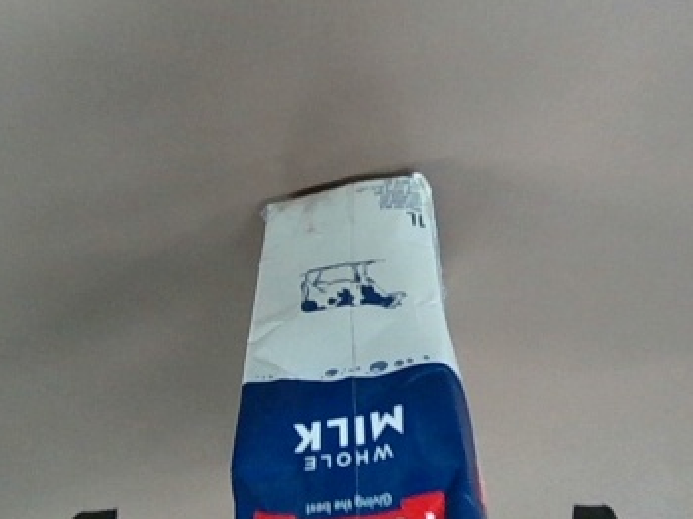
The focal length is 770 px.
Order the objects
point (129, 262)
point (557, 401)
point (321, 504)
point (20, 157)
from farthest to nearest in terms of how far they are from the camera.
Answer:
1. point (557, 401)
2. point (129, 262)
3. point (20, 157)
4. point (321, 504)

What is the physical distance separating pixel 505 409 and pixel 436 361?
190 millimetres

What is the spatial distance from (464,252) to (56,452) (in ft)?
0.795

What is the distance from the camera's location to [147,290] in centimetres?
37.3

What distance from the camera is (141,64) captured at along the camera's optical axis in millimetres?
322

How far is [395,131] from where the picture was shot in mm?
335

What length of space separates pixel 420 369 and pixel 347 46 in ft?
0.495

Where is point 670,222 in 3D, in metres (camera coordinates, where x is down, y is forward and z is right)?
(-0.017, 0.355, 0.154)

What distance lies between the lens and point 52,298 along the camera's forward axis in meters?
0.375

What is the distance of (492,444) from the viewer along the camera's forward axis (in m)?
0.419

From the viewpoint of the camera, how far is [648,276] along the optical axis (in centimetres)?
36.9

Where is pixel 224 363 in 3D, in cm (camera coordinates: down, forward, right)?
(5.2, 39.3, -6.1)

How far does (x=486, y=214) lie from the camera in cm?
35.3

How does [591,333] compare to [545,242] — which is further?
[591,333]

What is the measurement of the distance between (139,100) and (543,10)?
17.3cm

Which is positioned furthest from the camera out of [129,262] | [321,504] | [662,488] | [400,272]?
[662,488]

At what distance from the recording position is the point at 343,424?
22.0cm

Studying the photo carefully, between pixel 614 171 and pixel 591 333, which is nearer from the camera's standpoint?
pixel 614 171

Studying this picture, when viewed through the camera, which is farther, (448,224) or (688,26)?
(448,224)

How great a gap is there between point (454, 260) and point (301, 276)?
0.351 feet

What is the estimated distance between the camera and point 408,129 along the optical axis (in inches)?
13.16

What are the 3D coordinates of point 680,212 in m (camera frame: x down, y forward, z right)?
(-0.022, 0.352, 0.158)

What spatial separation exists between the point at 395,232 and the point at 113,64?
0.450 ft
